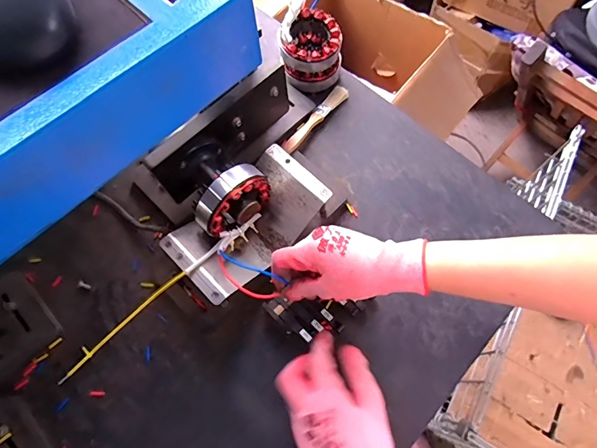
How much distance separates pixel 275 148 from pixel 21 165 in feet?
0.837

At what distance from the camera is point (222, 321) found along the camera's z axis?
1.564 feet

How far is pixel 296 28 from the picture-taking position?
0.558 meters

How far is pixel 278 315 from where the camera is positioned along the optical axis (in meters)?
0.450

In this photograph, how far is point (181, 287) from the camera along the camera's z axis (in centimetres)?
48.2

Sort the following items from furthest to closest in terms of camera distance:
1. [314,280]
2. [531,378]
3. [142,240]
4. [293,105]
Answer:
[531,378]
[293,105]
[142,240]
[314,280]

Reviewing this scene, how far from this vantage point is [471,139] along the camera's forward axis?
1433 mm

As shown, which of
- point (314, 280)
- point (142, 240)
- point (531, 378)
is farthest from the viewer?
point (531, 378)

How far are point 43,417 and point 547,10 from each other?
1.410 meters

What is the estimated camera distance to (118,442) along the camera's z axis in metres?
0.436

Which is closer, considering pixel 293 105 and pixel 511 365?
pixel 293 105

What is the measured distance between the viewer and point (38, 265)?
20.19 inches

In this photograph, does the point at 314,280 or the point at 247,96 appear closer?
the point at 314,280

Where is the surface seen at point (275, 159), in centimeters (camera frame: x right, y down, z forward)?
(-2.8, -7.9, 48.7)

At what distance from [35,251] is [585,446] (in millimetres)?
1209

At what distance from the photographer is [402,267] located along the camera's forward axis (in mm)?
354

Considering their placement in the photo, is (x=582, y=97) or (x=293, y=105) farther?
(x=582, y=97)

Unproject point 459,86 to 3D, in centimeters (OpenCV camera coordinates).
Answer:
(42.7, -36.5, 103.2)

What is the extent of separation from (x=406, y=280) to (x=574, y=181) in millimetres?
1270

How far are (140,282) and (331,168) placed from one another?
282mm

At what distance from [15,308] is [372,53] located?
3.604 feet

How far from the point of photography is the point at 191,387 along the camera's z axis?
45.7 cm

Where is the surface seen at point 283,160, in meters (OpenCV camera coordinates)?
(-0.018, -0.077, 0.484)
